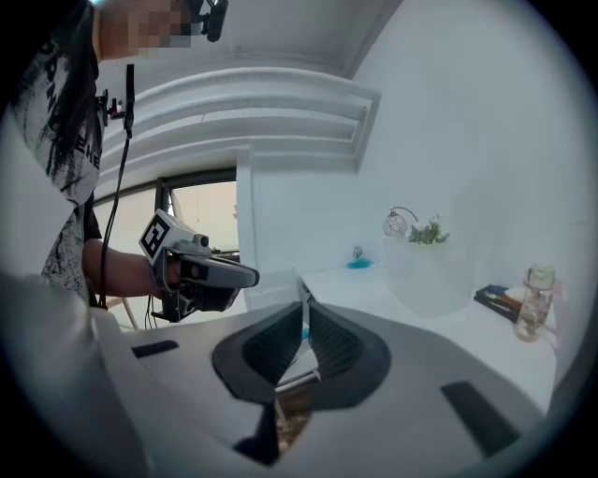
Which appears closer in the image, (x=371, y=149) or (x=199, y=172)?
(x=371, y=149)

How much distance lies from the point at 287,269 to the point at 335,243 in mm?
446

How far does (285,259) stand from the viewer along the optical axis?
1059 millimetres

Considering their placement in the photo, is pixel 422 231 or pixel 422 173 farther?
pixel 422 173

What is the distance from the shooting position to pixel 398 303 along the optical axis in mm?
449

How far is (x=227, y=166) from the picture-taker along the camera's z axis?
1.182 meters

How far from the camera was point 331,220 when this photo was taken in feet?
3.684

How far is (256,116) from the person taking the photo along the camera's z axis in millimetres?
883

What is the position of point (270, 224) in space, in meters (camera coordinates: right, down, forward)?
(-0.210, -0.105, 1.045)

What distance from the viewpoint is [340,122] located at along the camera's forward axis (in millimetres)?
1014

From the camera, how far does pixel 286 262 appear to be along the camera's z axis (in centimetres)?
106.0

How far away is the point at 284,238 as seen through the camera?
1060 mm

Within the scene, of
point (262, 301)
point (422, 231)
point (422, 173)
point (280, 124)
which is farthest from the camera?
point (280, 124)

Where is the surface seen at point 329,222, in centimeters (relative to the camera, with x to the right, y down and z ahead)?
(24.9, -13.6, 112.0)

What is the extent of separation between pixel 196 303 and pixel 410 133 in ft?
3.718

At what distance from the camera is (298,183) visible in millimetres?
1084

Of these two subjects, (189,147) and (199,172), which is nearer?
(189,147)

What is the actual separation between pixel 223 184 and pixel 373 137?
1.417 meters

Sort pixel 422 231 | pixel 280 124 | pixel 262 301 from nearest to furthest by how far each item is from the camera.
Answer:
pixel 422 231 < pixel 262 301 < pixel 280 124

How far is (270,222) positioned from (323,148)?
81.5 cm

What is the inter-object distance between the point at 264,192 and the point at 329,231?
1.972 ft

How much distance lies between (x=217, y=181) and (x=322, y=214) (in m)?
1.057

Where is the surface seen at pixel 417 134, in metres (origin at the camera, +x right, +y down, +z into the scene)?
(0.643, -0.566, 0.512)
